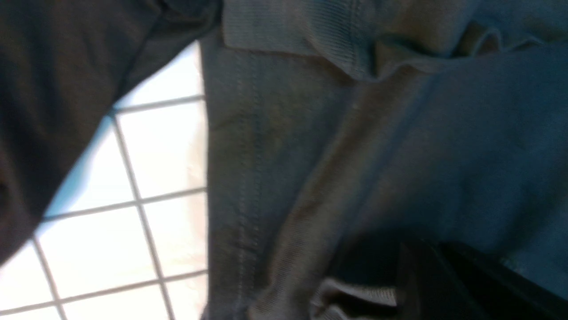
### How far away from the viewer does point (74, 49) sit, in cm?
14.4 cm

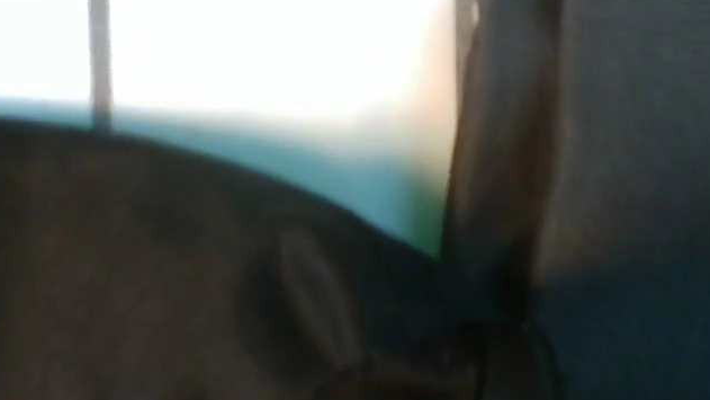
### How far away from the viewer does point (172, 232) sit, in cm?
12.4 cm

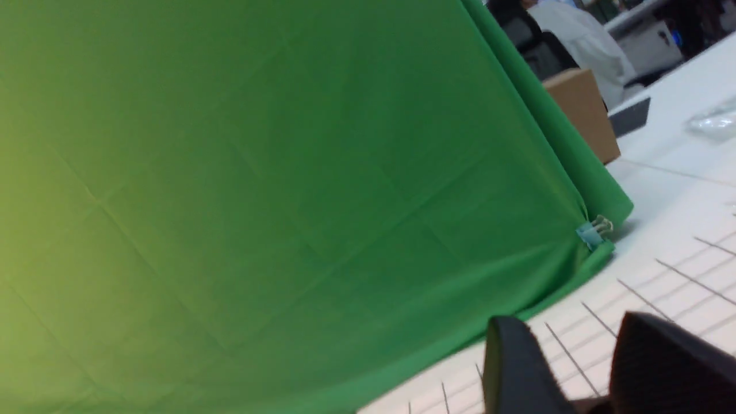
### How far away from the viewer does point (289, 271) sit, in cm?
66.8 cm

